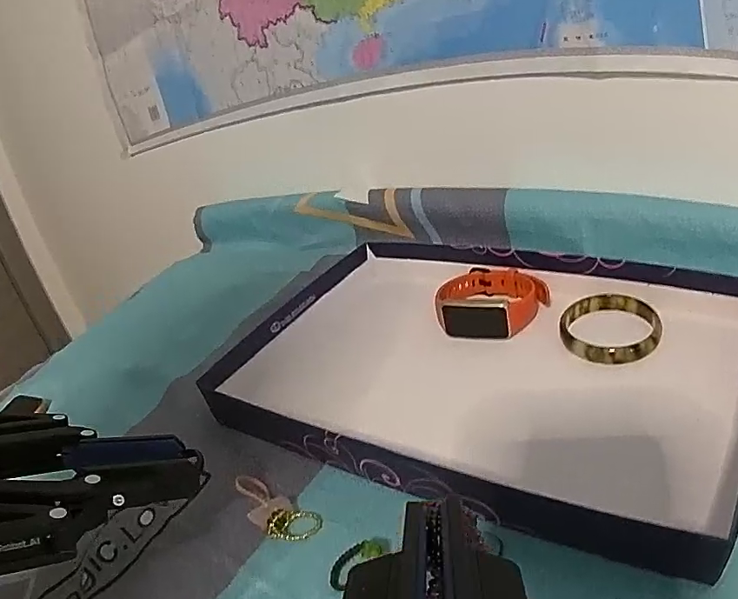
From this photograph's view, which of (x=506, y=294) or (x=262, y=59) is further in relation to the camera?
(x=262, y=59)

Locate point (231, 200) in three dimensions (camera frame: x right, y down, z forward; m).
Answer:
(-0.175, -0.129, 0.657)

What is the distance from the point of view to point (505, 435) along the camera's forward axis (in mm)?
249

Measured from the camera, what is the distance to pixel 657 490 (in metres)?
0.193

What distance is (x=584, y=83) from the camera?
34.8cm

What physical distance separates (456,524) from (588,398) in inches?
7.05

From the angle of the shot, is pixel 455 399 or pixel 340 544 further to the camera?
pixel 455 399

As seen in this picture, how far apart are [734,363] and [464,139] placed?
28.3cm

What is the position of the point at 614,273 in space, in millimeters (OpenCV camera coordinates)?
(153, -20, 311)

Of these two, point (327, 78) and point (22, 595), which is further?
point (327, 78)

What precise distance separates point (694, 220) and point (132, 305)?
55.6cm

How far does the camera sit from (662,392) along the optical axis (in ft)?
0.790

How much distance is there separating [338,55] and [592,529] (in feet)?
1.462

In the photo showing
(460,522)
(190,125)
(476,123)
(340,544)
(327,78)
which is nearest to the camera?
(460,522)

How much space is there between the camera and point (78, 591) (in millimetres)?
230

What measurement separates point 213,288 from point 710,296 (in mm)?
449

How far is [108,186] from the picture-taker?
886 millimetres

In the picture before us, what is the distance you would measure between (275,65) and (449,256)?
297 mm

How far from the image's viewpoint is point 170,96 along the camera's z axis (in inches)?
25.36

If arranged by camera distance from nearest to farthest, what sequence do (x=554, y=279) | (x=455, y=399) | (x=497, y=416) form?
1. (x=497, y=416)
2. (x=455, y=399)
3. (x=554, y=279)

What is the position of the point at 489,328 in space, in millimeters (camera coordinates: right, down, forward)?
(73, 17, 316)

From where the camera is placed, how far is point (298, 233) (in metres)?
0.581

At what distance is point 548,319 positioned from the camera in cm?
32.0
